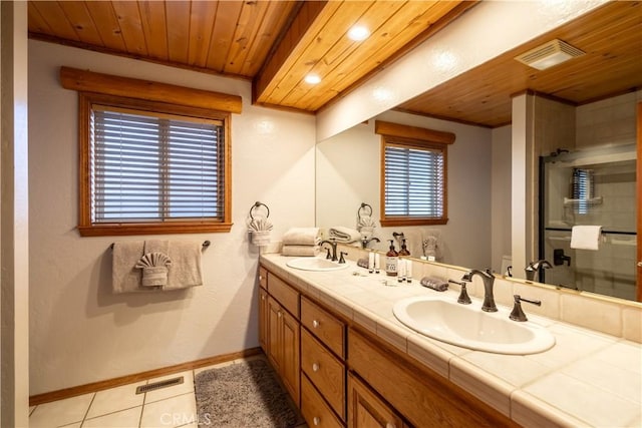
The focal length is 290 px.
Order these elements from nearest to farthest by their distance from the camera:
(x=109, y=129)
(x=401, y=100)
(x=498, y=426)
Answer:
(x=498, y=426)
(x=401, y=100)
(x=109, y=129)

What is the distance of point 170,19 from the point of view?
1633 millimetres

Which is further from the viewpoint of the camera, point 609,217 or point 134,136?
point 134,136

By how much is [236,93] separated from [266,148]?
49 centimetres

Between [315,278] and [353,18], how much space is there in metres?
1.32

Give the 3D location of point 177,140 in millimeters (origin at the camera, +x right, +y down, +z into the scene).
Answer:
(-1089, -554, 2168)

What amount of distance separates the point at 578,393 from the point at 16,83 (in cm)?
137

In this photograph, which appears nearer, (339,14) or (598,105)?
(598,105)

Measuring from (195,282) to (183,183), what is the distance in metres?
0.74

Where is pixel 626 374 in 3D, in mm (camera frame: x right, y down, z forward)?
(703, 369, 660)

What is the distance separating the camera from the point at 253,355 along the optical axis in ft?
7.86

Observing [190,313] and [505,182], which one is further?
[190,313]

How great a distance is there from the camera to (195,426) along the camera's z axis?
1612 millimetres

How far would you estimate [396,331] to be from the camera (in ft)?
2.90

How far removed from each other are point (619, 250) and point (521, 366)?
0.55 metres

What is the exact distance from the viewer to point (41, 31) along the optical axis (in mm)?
1747

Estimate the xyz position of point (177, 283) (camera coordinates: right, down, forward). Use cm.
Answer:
(-103, 49, 205)

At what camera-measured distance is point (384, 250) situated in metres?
1.88

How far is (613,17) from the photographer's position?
87 centimetres

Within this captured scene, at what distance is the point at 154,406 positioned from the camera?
1.78 meters

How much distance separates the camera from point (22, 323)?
681 millimetres

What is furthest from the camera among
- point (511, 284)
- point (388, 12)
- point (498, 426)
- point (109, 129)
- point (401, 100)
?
point (109, 129)

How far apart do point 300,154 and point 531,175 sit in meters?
1.85
